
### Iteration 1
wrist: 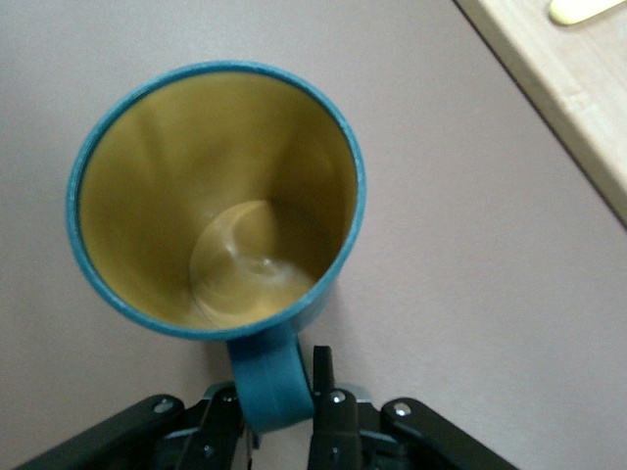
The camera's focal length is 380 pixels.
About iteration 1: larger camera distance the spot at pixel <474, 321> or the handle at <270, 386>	The spot at pixel <474, 321>

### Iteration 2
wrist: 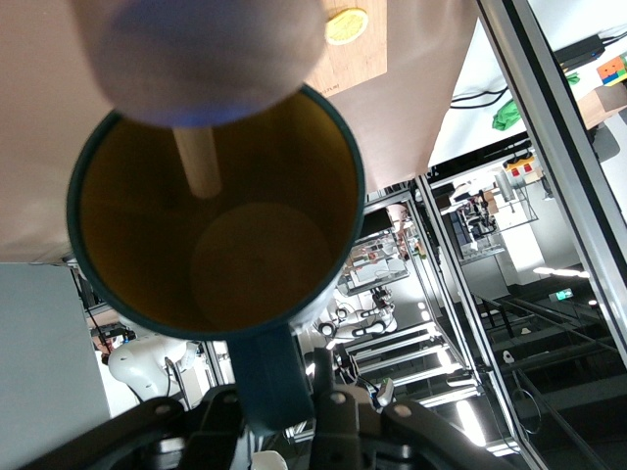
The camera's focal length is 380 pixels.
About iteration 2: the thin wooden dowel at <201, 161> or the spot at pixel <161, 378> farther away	The spot at pixel <161, 378>
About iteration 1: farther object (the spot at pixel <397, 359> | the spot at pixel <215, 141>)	The spot at pixel <397, 359>

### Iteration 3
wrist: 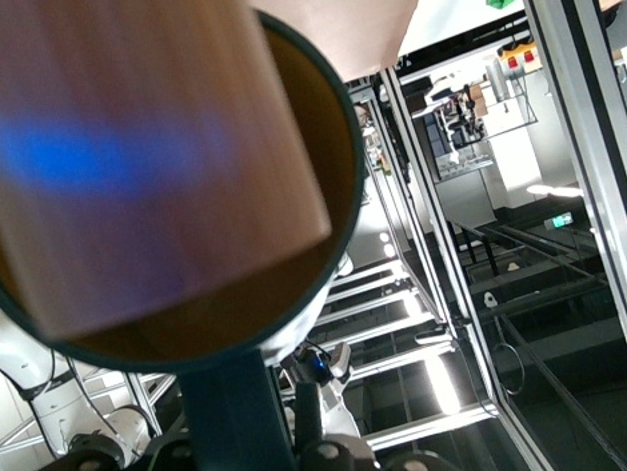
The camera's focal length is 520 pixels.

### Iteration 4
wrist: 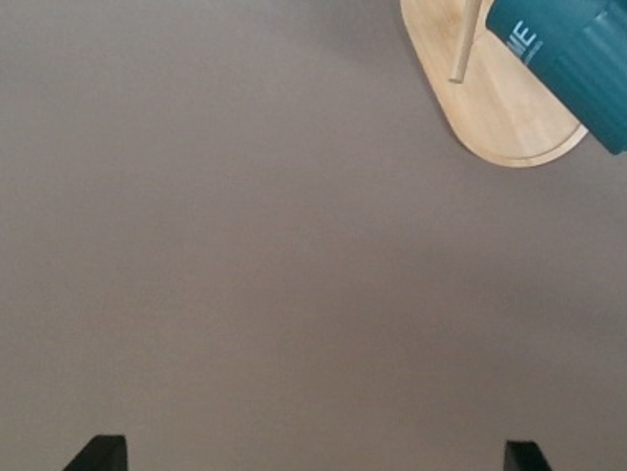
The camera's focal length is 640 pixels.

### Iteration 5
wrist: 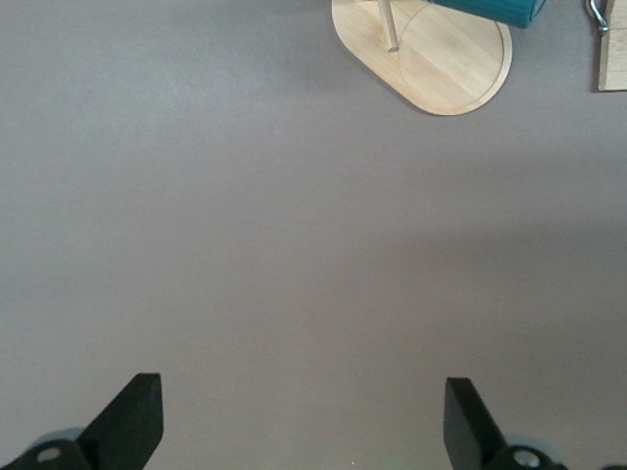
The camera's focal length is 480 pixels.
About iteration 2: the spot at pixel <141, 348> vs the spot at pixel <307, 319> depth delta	91.2 cm
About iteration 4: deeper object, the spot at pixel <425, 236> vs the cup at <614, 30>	The spot at pixel <425, 236>
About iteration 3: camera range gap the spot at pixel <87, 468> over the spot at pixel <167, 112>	2.7 cm
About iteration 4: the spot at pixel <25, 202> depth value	62.0 cm
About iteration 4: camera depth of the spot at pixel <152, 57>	56.7 cm
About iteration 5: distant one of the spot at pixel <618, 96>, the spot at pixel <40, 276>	The spot at pixel <40, 276>
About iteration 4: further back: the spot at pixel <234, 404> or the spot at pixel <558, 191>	The spot at pixel <234, 404>
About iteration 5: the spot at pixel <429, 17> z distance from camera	52.5 cm
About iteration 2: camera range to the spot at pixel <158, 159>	13.5 cm
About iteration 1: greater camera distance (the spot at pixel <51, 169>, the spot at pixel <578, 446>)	The spot at pixel <51, 169>
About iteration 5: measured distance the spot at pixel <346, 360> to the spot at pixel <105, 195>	37.4 cm
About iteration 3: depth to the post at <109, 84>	7.8 cm
